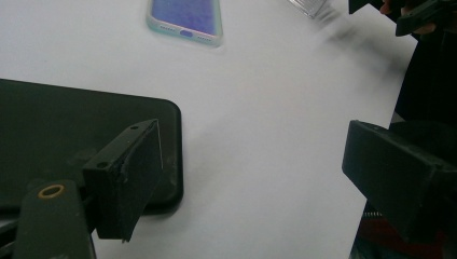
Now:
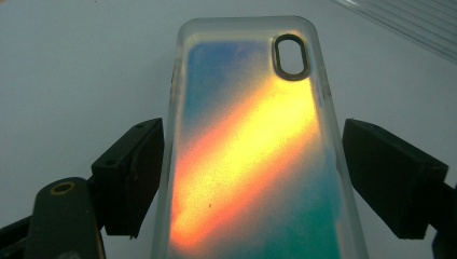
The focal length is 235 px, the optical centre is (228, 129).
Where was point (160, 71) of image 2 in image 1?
out of view
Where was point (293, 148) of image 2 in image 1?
out of view
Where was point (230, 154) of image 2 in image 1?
out of view
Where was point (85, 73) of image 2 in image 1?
out of view
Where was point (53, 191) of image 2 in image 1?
on the gripper
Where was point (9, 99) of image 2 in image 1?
out of view
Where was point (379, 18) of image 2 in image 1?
out of view
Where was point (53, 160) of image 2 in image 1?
out of view
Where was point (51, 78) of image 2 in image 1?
out of view
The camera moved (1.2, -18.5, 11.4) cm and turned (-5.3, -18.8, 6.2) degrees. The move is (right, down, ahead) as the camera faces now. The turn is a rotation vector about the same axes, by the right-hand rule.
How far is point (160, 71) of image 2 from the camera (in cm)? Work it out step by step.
In image 1: out of view, so can't triangulate
Depth ≈ 16.2 cm
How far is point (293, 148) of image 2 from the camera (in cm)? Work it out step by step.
In image 1: out of view, so can't triangulate
Depth ≈ 8.6 cm
